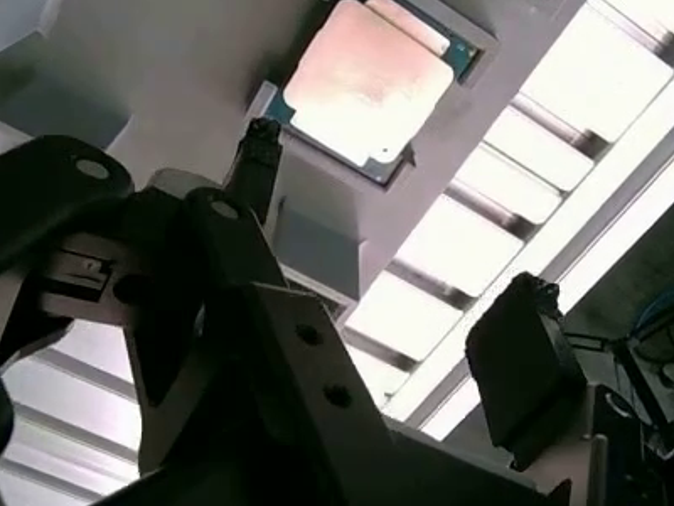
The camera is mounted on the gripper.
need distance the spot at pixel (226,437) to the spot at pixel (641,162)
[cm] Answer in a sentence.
The distance of the spot at pixel (226,437) from the spot at pixel (641,162) is about 21.7 cm.
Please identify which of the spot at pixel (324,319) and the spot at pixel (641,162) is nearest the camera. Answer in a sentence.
The nearer to the camera, of the spot at pixel (324,319) and the spot at pixel (641,162), is the spot at pixel (324,319).
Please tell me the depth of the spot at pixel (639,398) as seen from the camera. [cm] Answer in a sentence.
The camera sees the spot at pixel (639,398) at a depth of 109.6 cm.
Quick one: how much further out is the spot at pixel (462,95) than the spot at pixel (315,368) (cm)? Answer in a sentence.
The depth gap between the spot at pixel (315,368) and the farther spot at pixel (462,95) is 14.5 cm.
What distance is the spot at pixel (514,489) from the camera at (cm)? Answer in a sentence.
The depth at the spot at pixel (514,489) is 8.6 cm.
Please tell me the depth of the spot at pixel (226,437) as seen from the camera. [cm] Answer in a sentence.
Along the camera's viewing axis, the spot at pixel (226,437) is 7.8 cm out.
